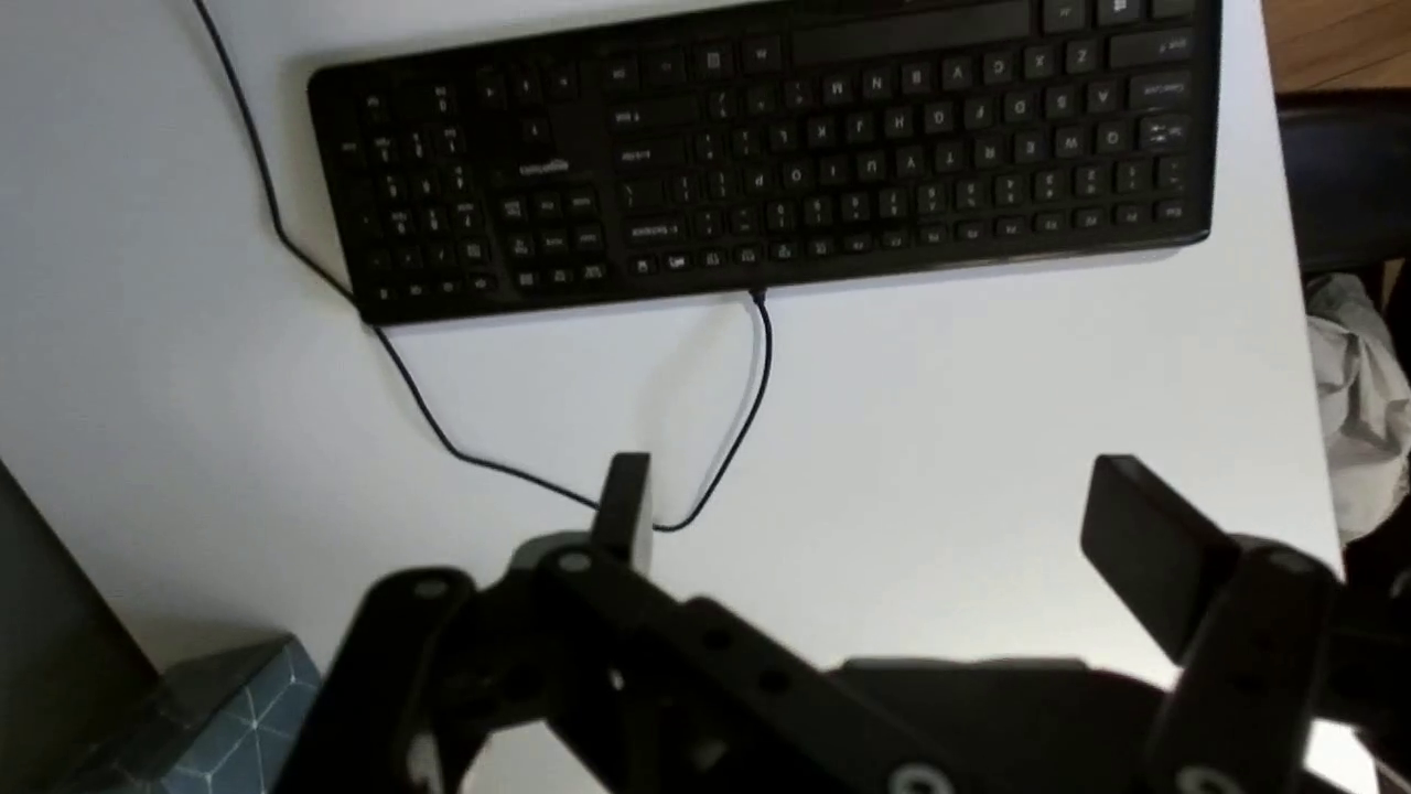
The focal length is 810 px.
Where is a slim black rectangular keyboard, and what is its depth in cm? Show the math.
Position in the image: (762, 145)
Edge pixels: (330, 189), (1216, 99)
Span in pixels = sqrt((1216 - 330)^2 + (189 - 99)^2) = 891 px
Actual span: about 44.6 cm
Distance = focal length * actual span / span in pixels = 810 * 44.6 / 891 = 40.5 cm
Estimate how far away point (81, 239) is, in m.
0.481
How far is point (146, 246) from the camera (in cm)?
47.9
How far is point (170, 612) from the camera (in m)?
0.586
